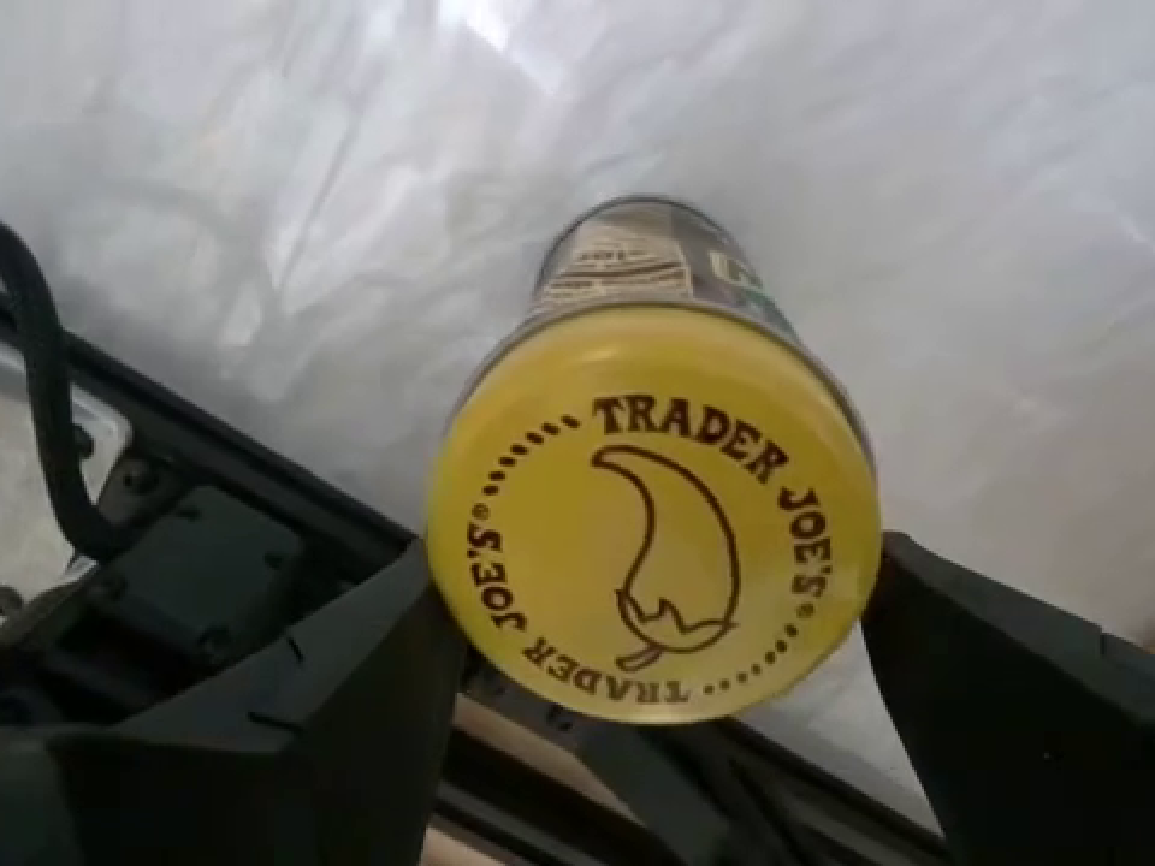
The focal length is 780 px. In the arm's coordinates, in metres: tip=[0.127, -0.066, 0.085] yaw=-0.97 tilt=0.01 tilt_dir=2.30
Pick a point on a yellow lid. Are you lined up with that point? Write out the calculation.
Yellow lid: pixel (655, 547)
Spot straight below the gripper: (661, 576)
Error right in the image: about -0.003 m
Error up in the image: about 0.017 m
Image right, in the arm's axes = (cos(yaw), sin(yaw)) = (cos(-0.97), sin(-0.97)) = (0.565, -0.825)
Image up, in the arm's axes = (-sin(yaw), cos(yaw)) = (0.825, 0.565)
Move = error right * image right + error up * image up = -0.003 * (0.565, -0.825) + 0.017 * (0.825, 0.565) = (0.012, 0.012) m
New position = tip + move = (0.127, -0.066) + (0.012, 0.012) = (0.139, -0.054) m
Length of the move = sqrt(0.012^2 + 0.012^2) = 0.017 m
Lined up (within 0.02 m)? 0.017 < 0.02, so yes
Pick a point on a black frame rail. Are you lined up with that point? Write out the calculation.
Black frame rail: pixel (251, 458)
Spot straight below the gripper: (661, 576)
Error right in the image: about -0.096 m
Error up in the image: about -0.016 m, ignoring height (the point only appears above the landing spot because of the viewpoint)
Image right, in the arm's axes = (cos(yaw), sin(yaw)) = (cos(-0.97), sin(-0.97)) = (0.565, -0.825)
Image up, in the arm's axes = (-sin(yaw), cos(yaw)) = (0.825, 0.565)
Move = error right * image right + error up * image up = -0.096 * (0.565, -0.825) + (-0.016) * (0.825, 0.565) = (-0.067, 0.070) m
New position = tip + move = (0.127, -0.066) + (-0.067, 0.070) = (0.060, 0.004) m
Length of the move = sqrt((-0.067)^2 + 0.070^2) = 0.097 m
Lined up (within 0.02 m)? 0.097 >= 0.02, so no
